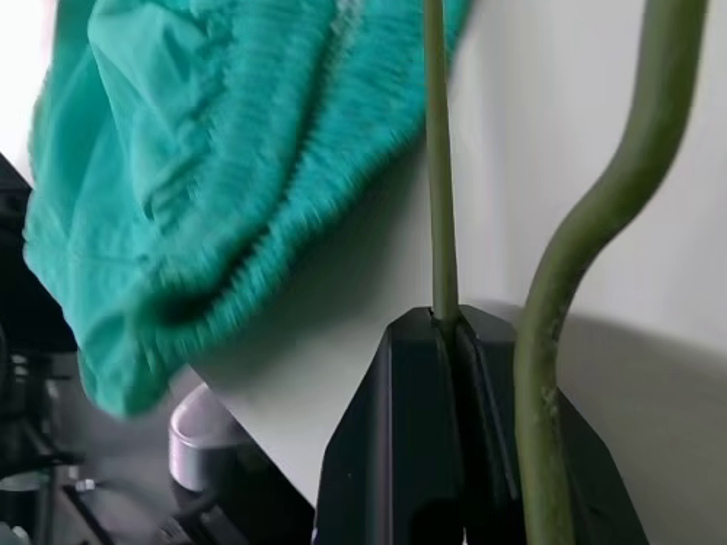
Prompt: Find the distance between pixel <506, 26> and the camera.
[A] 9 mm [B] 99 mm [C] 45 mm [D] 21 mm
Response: [B]

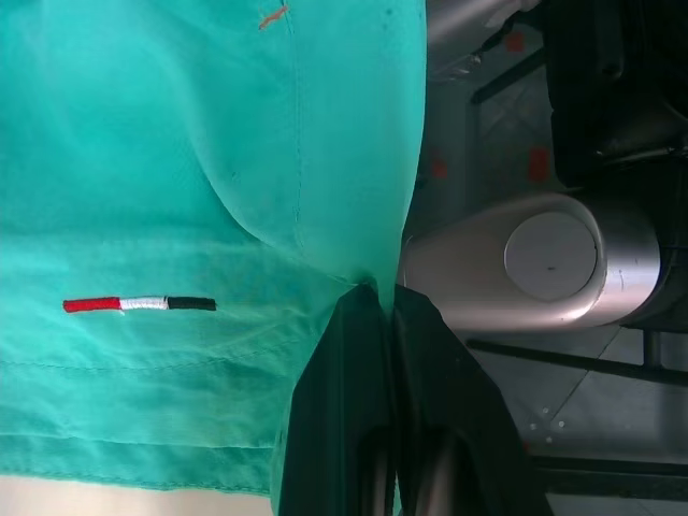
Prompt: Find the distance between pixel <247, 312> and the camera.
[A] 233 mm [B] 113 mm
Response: [B]

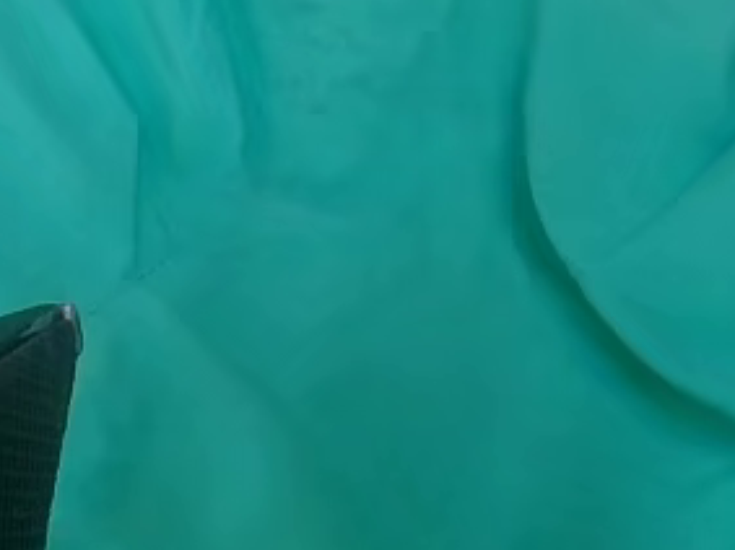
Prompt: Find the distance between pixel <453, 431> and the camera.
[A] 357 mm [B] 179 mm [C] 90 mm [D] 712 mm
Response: [B]

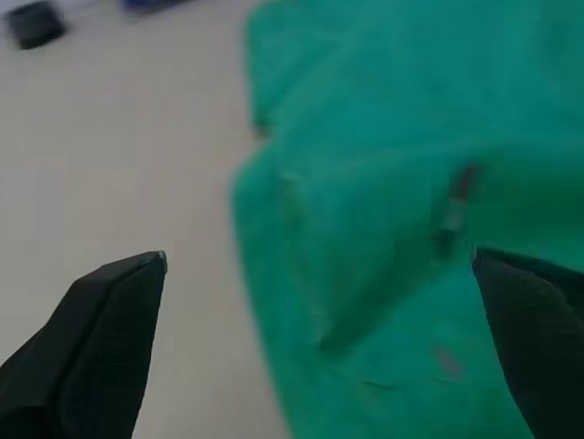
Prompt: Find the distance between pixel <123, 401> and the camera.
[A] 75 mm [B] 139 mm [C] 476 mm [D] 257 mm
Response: [A]

